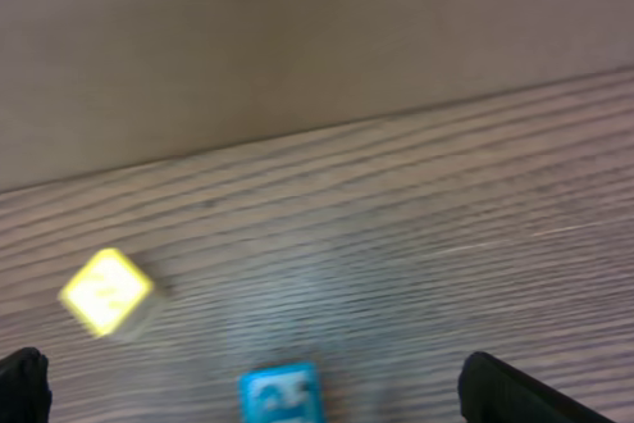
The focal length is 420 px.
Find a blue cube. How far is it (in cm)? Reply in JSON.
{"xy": [281, 392], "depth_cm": 16.1}
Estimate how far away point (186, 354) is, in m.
0.202
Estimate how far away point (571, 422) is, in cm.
6.3
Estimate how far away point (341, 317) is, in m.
0.200
